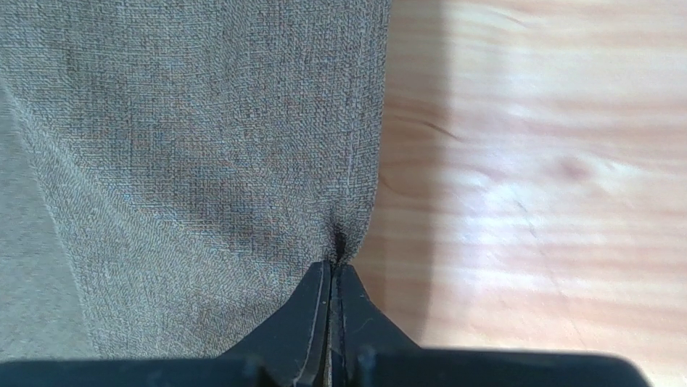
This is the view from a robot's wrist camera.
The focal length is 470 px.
[request] Compute the depth of pixel [62, 197] in camera coordinates. Roughly is fine.
[reply] 9 in
[request] how far is pixel [261, 33] from pixel [145, 213] in real life
Roughly is fine.
[reply] 4 in
[request] how far away is pixel [62, 197] from pixel [326, 87]
Roughly is fine.
[reply] 5 in
[request] I need to know which of pixel [561, 49] and pixel [145, 213] is farther from the camera.
[reply] pixel [145, 213]
[request] please estimate depth for pixel [261, 33]
Roughly is fine.
[reply] 7 in
[request] Between pixel [250, 292] and pixel [621, 40], what's the distance? Roughly is fine.
[reply] 7 in
[request] What distance separates pixel [250, 292] from the camera? Roughly is fine.
[reply] 8 in
